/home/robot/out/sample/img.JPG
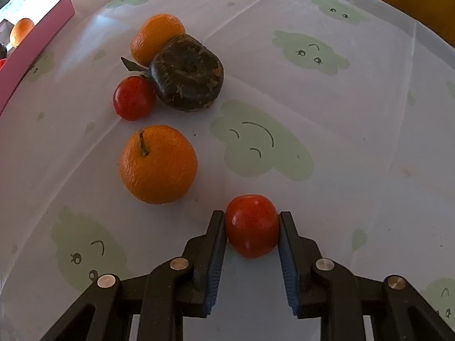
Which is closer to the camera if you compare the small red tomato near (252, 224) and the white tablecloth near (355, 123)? the small red tomato
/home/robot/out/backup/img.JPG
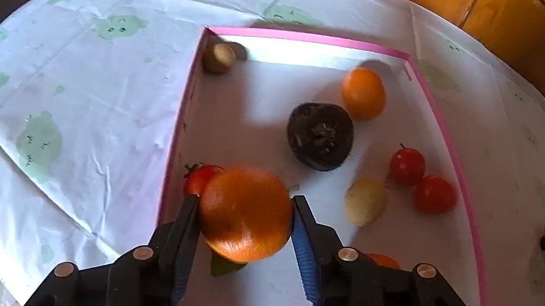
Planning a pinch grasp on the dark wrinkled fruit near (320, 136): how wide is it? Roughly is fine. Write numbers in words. four centimetres
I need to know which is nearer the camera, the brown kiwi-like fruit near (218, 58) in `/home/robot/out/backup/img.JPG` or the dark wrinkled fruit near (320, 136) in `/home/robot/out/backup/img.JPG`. the dark wrinkled fruit
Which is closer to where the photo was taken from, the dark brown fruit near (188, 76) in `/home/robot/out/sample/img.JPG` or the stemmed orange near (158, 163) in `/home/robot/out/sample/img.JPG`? the stemmed orange
